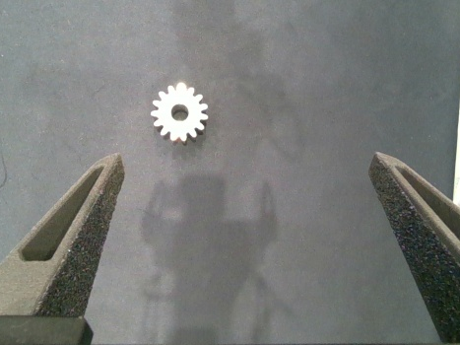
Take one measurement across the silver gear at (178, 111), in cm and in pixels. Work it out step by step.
True span ≈ 4.9 cm
Edge pixels: (157, 100), (204, 126)
Span in the image = √((204 - 157)² + (126 - 100)²) = 54 px
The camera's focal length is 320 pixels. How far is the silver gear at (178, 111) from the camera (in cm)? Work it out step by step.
Depth = focal length · true span / span in the image = 320 · 4.9 / 54 = 29.0 cm
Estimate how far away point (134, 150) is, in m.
0.308
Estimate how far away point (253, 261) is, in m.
0.323
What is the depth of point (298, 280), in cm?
32.8
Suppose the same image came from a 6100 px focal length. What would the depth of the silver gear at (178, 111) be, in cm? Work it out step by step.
Depth = focal length · true span / span in the image = 6100 · 4.9 / 54 = 553.5 cm
